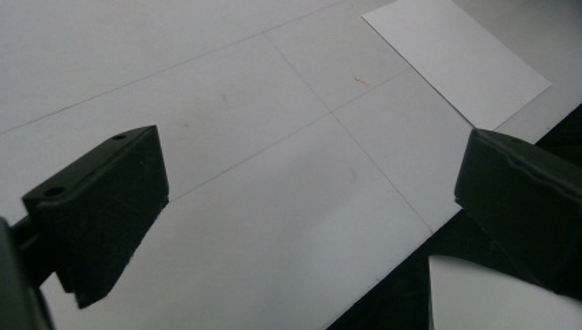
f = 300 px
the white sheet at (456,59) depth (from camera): 10.4 inches
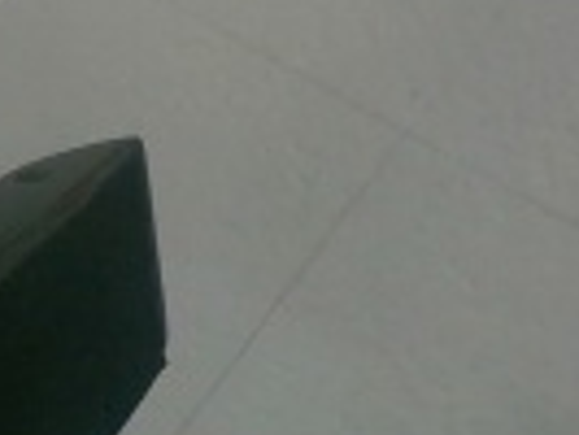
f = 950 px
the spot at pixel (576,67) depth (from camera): 7.7 inches
